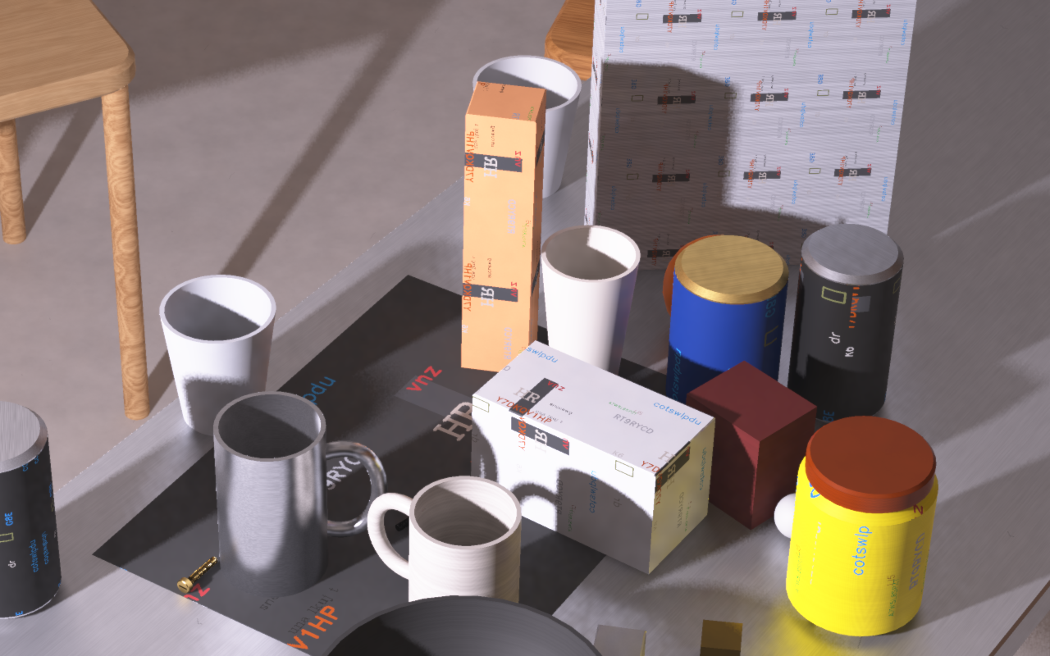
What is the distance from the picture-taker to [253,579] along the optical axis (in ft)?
5.641

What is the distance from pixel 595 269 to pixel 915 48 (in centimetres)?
48.9

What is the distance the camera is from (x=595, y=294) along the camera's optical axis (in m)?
1.839

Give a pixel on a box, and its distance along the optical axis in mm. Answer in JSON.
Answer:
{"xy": [594, 454], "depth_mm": 1725}

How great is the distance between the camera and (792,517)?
1765 mm

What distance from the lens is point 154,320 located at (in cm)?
330.2

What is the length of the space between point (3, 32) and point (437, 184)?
76.4cm

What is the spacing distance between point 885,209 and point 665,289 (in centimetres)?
18.4

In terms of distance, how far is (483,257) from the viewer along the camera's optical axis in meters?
1.856

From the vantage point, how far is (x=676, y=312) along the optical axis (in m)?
1.838

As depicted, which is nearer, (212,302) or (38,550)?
(38,550)

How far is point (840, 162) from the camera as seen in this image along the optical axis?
6.465 feet

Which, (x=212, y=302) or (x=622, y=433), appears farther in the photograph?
(x=212, y=302)

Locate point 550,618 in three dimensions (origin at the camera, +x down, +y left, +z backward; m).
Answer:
(0.166, -0.015, -1.615)

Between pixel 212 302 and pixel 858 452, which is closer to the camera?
pixel 858 452

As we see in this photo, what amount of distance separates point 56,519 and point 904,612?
1.741 ft

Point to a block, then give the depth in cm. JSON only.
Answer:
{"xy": [753, 440], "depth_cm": 175.0}

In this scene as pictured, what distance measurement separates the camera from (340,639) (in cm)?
159.6

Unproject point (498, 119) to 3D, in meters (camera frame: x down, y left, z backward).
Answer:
(-0.132, 0.017, -1.790)
